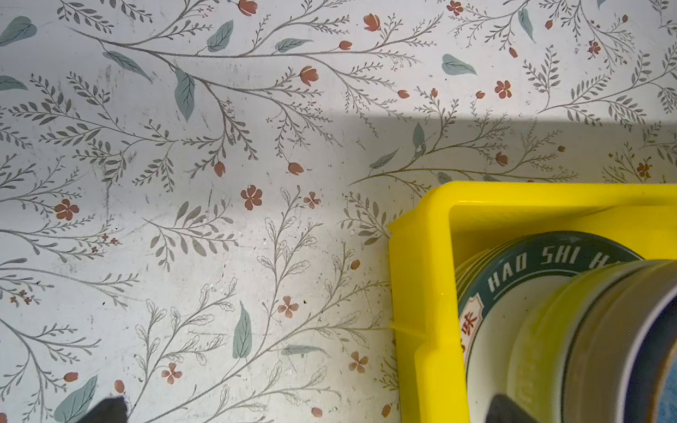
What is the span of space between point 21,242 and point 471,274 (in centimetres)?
29.9

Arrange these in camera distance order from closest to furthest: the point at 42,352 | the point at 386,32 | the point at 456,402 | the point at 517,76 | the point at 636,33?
the point at 456,402
the point at 42,352
the point at 386,32
the point at 517,76
the point at 636,33

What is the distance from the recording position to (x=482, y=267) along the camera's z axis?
24.8 centimetres

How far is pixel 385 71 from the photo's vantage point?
313mm

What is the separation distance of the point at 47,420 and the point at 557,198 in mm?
326

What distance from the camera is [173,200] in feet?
0.837

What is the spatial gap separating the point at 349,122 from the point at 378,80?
45 mm

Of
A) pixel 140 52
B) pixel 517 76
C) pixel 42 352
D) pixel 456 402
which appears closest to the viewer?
pixel 456 402

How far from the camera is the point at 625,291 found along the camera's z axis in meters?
0.184

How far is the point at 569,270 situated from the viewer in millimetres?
273

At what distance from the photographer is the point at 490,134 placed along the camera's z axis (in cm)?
32.5

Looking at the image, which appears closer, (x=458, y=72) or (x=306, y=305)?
(x=306, y=305)

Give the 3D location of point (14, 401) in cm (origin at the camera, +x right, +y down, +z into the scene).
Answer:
(-20.4, 11.1, 21.2)

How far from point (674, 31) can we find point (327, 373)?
1.471ft

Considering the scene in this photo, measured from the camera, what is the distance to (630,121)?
361 millimetres

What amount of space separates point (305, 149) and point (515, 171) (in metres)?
0.177

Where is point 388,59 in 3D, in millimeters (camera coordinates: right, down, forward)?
(41, -120, 316)

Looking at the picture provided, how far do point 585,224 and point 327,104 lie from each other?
197 mm

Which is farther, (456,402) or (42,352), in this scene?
(42,352)

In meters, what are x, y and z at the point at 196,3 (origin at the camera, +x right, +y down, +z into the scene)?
(-0.115, -0.157, 0.285)

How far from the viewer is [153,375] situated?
0.234m

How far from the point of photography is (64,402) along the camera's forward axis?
219mm
